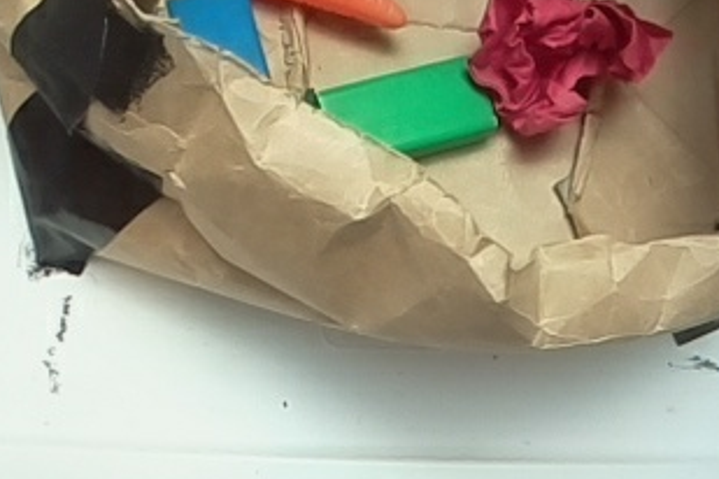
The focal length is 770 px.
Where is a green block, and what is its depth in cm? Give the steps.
Location: (424, 112)
Opposite edges: (398, 73), (419, 155)
Size in the image = sqrt((419 - 398)^2 + (155 - 73)^2) = 85 px
Actual size: about 3.0 cm
Depth = focal length * actual size / size in the image = 770 * 3.0 / 85 = 27.2 cm
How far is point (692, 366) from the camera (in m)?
0.272
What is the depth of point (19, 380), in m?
0.275
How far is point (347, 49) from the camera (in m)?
0.287
